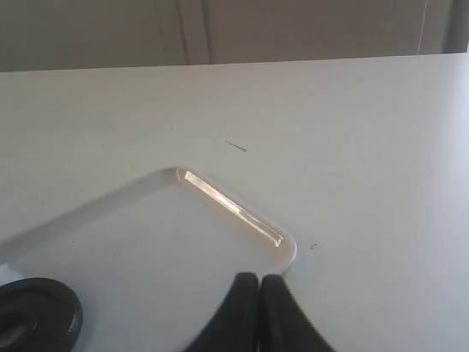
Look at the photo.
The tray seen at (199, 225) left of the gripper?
yes
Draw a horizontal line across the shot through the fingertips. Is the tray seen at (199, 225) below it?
No.
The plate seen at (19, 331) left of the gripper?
yes
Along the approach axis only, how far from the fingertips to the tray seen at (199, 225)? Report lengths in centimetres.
That'd be 24.2 cm.
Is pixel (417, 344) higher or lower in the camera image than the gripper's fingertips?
In the camera image, pixel (417, 344) appears lower than the gripper's fingertips.
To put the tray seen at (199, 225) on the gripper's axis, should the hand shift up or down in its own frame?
Move the gripper down.
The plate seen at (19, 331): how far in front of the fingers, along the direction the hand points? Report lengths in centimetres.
14.8 cm more.
